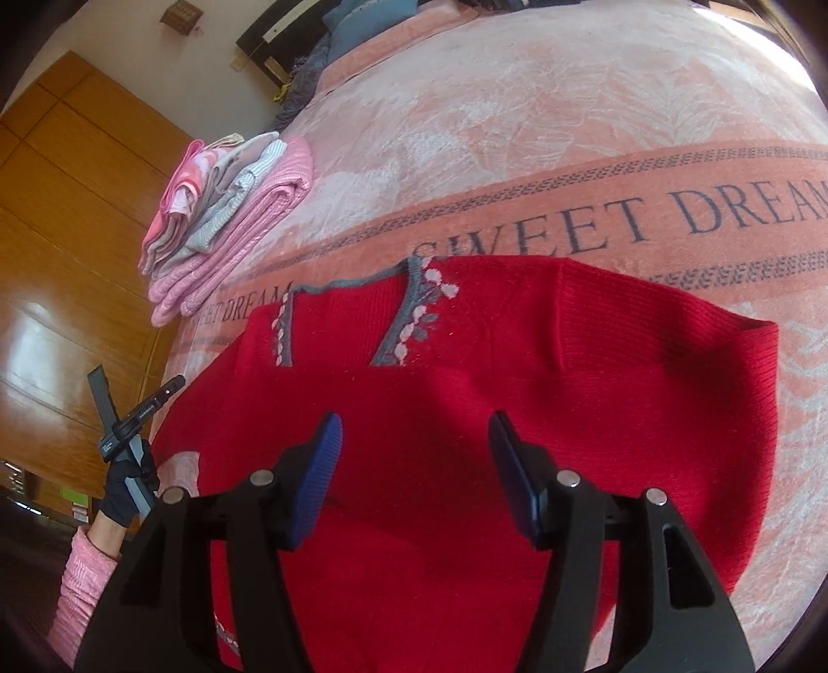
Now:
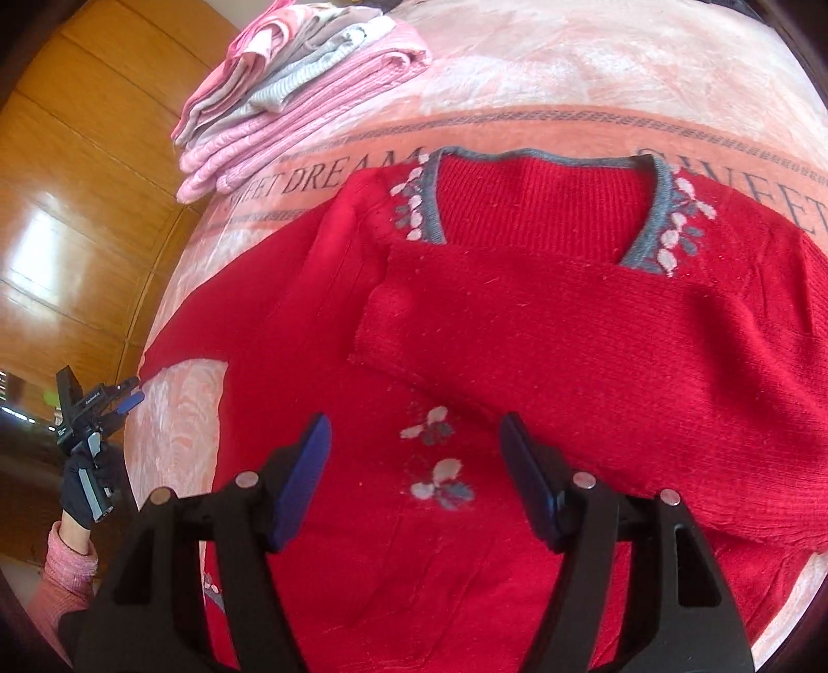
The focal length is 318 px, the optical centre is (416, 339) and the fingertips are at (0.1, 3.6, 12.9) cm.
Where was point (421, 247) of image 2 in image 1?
[279, 370]
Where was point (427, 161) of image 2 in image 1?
[287, 300]
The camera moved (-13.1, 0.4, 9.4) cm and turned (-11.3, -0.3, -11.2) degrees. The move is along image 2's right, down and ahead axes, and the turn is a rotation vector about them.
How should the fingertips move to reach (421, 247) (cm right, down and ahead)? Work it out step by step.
Match in image 1: (279, 370)
Lens distortion: too large to triangulate
Estimated depth: about 18.5 cm
Right of the camera = (x - centre x) * depth / focal length = (421 - 416) * 18.5 / 318 = 0.3 cm
Down from the camera = (y - centre y) * depth / focal length = (247 - 339) * 18.5 / 318 = -5.4 cm
From the fingertips = (right, down, depth) - fingertips = (0.3, -5.4, 18.5) - (0.1, 3.6, 12.9) = (0.2, -9.0, 5.6) cm
Between the fingers? no
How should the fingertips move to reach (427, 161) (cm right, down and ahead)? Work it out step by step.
Match in image 1: (287, 300)
Lens distortion: too large to triangulate
Estimated depth: about 21.5 cm
Right of the camera: about 0.9 cm
Down from the camera: about -13.6 cm
From the fingertips = (right, down, depth) - fingertips = (0.9, -13.6, 21.5) - (0.1, 3.6, 12.9) = (0.8, -17.2, 8.6) cm
Between the fingers? no
